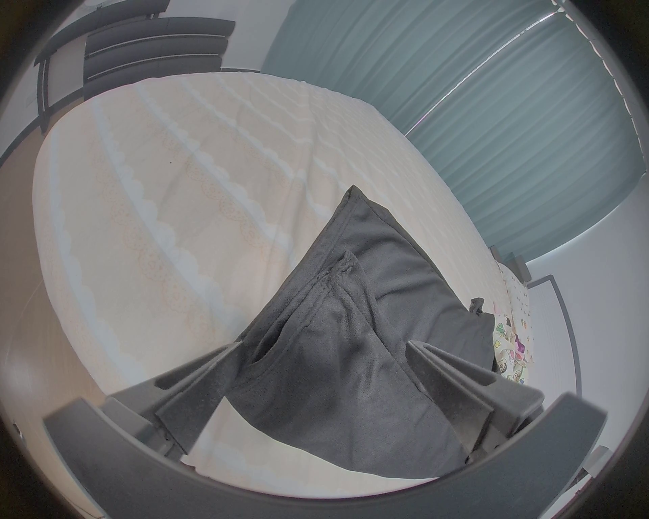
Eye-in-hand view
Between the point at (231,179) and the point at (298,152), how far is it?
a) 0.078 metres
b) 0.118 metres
b
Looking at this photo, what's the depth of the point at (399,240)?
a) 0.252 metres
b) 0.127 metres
a
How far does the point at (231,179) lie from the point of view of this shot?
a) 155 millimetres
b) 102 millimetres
a
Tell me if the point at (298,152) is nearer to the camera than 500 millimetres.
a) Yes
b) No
a
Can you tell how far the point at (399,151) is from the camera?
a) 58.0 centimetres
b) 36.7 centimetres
a
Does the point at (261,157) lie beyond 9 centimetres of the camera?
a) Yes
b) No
a
